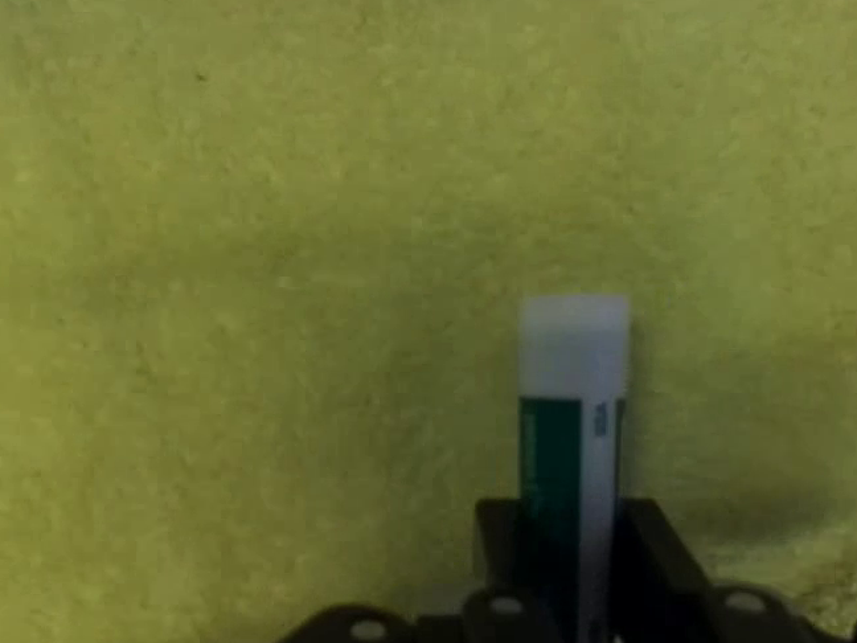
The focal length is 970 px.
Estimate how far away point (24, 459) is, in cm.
19.3
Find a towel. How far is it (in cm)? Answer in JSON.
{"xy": [57, 274], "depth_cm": 19.1}
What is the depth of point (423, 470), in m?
0.189
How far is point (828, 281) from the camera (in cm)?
18.4
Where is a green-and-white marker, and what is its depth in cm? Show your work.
Pixel: (575, 327)
Endpoints: (520, 491), (618, 495)
Apparent span = sqrt((618 - 520)**2 + (495 - 491)**2) = 98 px
True span ~ 1.6 cm
Depth = focal length * true span / apparent span = 970 * 1.6 / 98 = 15.8 cm
